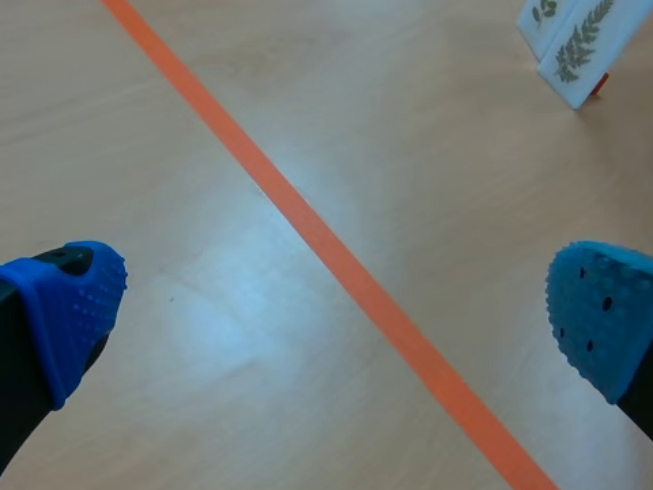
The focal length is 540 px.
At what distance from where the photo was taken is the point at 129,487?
0.238 metres

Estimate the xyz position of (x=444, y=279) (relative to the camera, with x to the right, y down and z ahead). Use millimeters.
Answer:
(71, 21, 328)

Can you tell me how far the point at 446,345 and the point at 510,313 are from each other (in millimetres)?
48

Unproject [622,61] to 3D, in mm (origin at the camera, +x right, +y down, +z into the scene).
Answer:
(262, -162, 485)

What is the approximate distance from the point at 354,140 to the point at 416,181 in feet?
0.175

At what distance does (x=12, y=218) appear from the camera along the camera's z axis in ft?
0.991

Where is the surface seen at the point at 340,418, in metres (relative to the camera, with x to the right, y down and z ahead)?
(0.007, 0.088, 0.271)

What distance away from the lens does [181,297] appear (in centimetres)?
29.3

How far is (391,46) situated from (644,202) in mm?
225

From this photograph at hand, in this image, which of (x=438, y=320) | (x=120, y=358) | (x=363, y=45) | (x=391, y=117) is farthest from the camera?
(x=363, y=45)

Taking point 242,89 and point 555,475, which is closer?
point 555,475

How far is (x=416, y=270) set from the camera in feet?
1.078

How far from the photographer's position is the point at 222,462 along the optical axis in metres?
0.251

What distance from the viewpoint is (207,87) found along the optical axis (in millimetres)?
387

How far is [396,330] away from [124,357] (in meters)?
0.147

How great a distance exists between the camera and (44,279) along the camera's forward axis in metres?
0.083

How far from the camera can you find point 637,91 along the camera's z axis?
0.464 metres

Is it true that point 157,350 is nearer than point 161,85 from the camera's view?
Yes

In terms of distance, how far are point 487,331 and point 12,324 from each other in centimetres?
27.6

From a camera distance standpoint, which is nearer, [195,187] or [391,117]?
[195,187]

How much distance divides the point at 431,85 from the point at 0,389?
40.4 centimetres

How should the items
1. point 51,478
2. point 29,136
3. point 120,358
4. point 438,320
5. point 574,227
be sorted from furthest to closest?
point 574,227 > point 29,136 > point 438,320 > point 120,358 > point 51,478

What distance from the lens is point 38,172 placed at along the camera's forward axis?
323 mm
